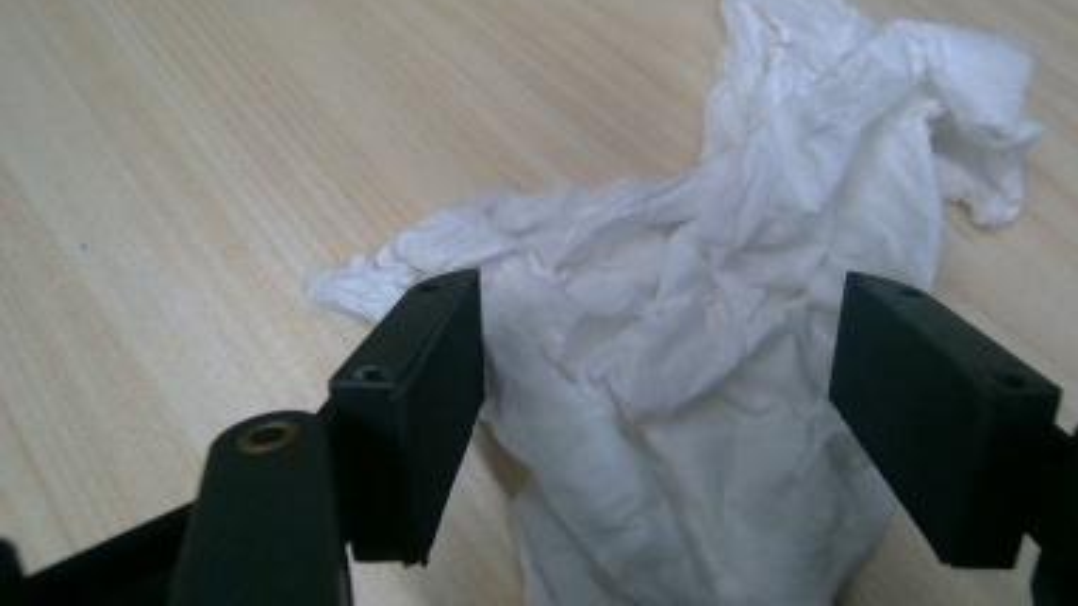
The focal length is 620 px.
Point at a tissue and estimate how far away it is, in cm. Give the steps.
Pixel: (708, 310)
Edges: (527, 473), (1025, 114)
Size in the image = √((1025 - 527)² + (473 - 114)²) = 614 px
Physical size ≈ 10.6 cm
Depth = focal length · physical size / size in the image = 620 · 10.6 / 614 = 10.7 cm
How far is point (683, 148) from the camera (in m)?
0.123
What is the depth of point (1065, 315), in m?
0.108
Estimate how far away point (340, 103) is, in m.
0.133
